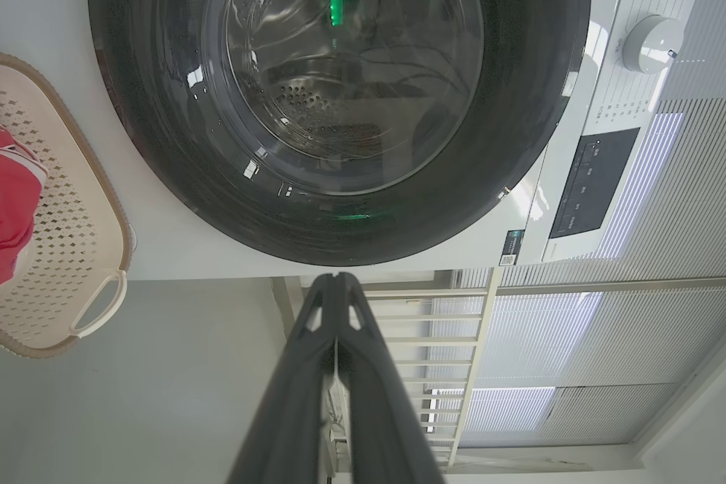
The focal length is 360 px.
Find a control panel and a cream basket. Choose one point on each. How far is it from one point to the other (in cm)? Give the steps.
Control panel: pixel (589, 181), depth: about 47.5 cm
Cream basket: pixel (79, 211), depth: about 50.3 cm
Offset in the image plane: about 71.6 cm
Depth offset = 50.3 - 47.5 = 2.8 cm
Straight-line distance = sqrt(offset in the image plane^2 + depth offset^2) = sqrt(71.6^2 + 2.8^2) = 71.7 cm
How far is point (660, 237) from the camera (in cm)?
168.5
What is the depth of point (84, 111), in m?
0.43
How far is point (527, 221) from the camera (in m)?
0.51
